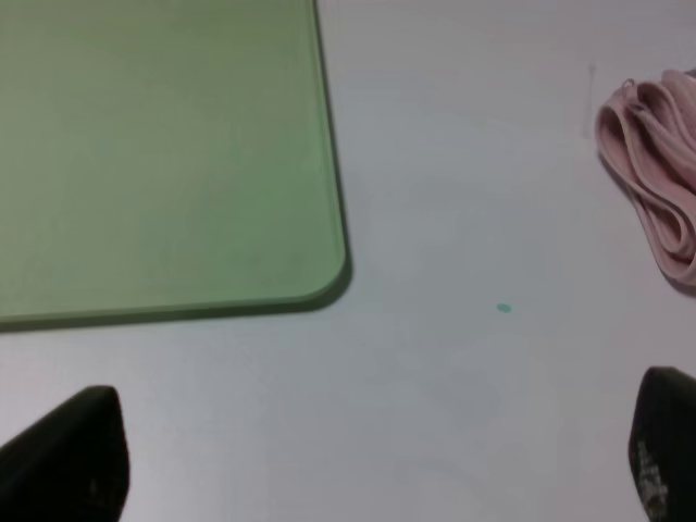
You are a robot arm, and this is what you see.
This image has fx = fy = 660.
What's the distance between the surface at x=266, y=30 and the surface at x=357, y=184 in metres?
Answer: 0.182m
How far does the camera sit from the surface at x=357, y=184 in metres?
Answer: 0.476m
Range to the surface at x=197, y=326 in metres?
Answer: 0.403m
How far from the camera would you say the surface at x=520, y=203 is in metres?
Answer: 0.473m
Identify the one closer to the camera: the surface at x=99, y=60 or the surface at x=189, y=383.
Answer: the surface at x=189, y=383
